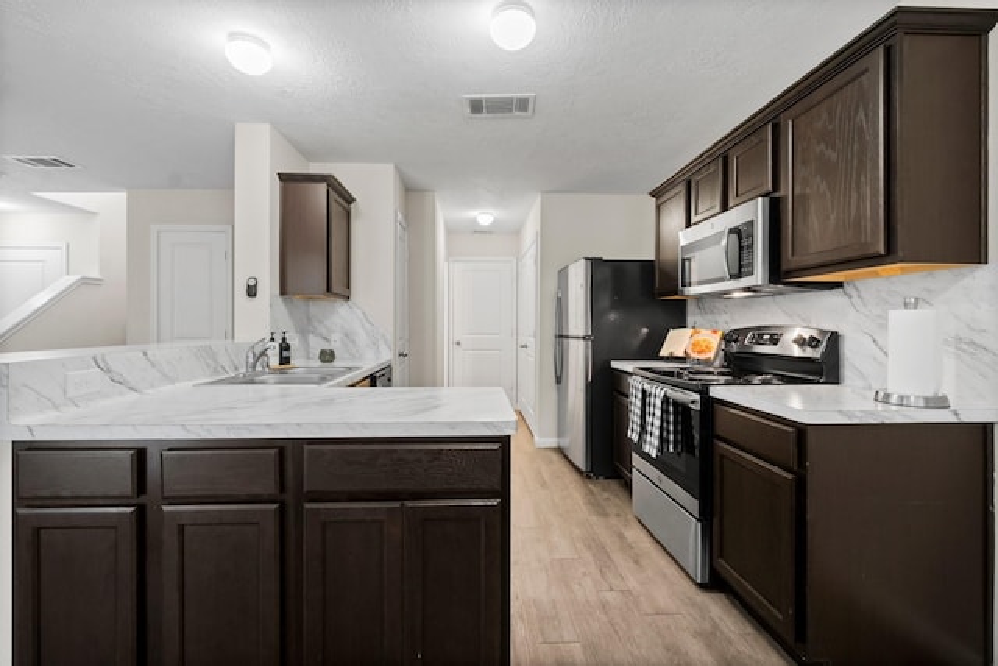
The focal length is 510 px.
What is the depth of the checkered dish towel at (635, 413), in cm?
293.9
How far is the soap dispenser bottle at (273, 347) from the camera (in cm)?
344.1
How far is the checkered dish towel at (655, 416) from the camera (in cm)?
263.7
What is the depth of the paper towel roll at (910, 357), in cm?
168.7
